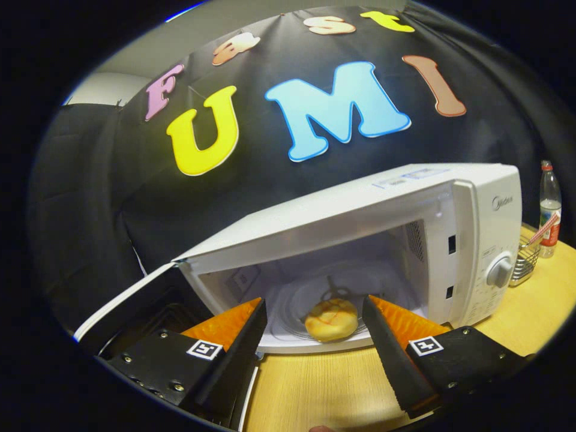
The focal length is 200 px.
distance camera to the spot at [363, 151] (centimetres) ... 45.5
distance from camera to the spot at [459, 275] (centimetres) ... 13.8
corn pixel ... no corn visible
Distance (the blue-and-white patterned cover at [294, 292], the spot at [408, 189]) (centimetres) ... no blue-and-white patterned cover in this image
